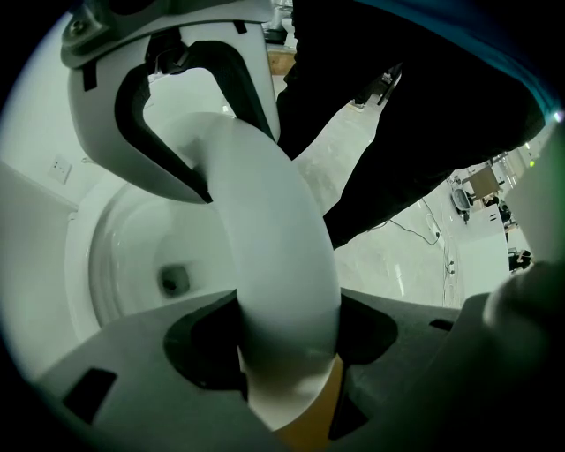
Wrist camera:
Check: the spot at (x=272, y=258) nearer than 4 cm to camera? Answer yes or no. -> No.
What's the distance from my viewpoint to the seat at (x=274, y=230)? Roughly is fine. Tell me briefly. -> 7 cm from the camera.
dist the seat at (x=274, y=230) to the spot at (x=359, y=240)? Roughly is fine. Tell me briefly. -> About 70 cm apart.
